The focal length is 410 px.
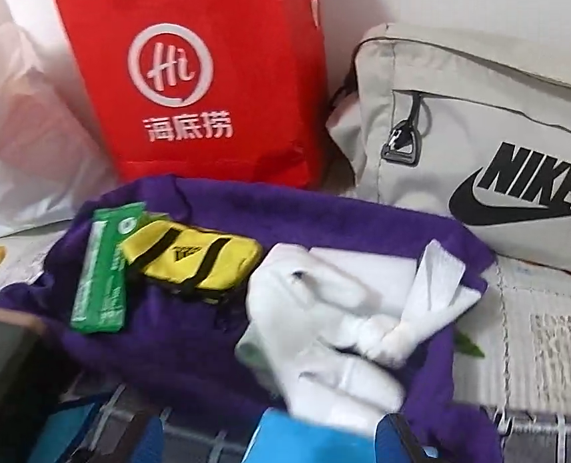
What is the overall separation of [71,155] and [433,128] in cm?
37.5

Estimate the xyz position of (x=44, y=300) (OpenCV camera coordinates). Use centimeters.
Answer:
(-20.5, 5.0, 30.3)

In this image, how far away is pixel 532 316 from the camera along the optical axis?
27.6 centimetres

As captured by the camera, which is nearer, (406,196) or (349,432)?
(349,432)

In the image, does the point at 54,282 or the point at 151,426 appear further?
the point at 54,282

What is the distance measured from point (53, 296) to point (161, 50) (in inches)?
9.36

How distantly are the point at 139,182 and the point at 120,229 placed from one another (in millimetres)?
94

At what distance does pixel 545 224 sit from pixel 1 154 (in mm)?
516

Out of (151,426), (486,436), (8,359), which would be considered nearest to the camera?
(151,426)

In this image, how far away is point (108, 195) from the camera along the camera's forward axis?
1.315 ft

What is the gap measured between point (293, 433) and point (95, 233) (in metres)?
0.271

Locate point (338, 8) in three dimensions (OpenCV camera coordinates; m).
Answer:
(0.058, -0.248, 0.402)

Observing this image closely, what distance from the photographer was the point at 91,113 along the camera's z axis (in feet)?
1.538

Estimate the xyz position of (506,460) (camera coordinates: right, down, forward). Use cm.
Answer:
(13.2, 12.6, 18.6)

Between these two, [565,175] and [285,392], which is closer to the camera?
[285,392]

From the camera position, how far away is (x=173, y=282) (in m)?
0.292

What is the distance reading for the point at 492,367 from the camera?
0.811 ft

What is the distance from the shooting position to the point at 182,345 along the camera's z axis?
282mm

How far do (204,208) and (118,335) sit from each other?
16.0 centimetres

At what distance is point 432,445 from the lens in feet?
0.587

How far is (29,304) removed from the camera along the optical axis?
0.963 ft

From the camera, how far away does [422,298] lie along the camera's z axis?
0.243m

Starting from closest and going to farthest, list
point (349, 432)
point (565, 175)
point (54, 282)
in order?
point (349, 432) < point (565, 175) < point (54, 282)
